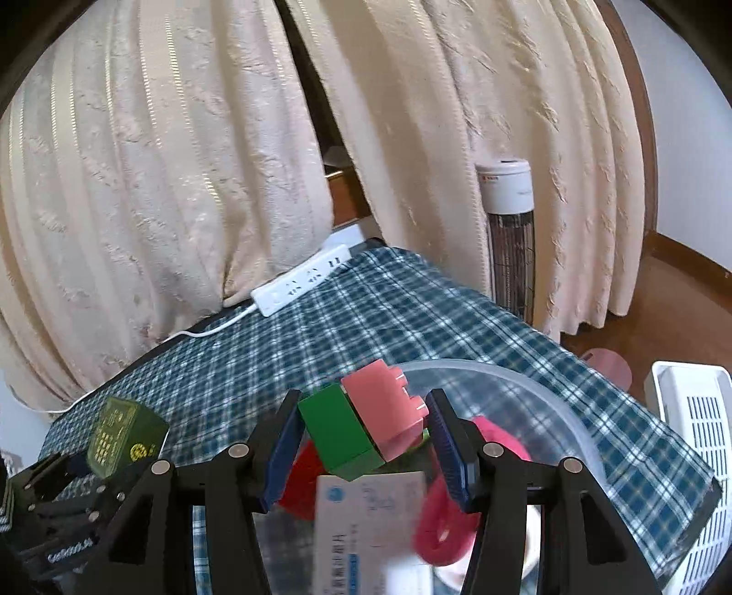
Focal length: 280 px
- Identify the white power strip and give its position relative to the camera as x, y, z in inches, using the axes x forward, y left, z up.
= 18.5, 4.3, 2.4
